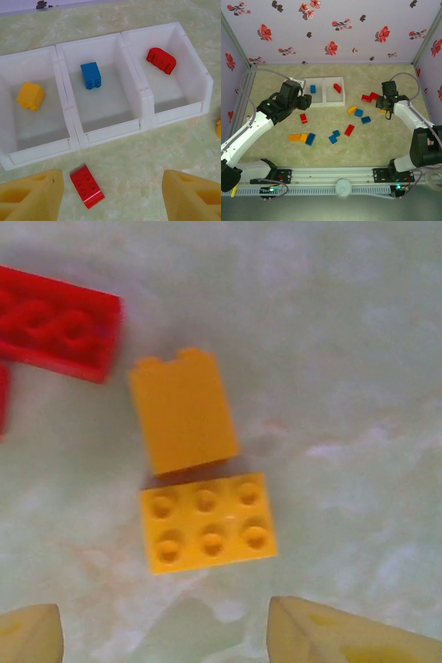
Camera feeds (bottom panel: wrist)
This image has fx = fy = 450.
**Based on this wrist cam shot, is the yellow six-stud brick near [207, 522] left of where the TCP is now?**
No

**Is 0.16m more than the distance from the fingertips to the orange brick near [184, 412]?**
Yes

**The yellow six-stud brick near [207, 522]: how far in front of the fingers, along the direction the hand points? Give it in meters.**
About 0.071m

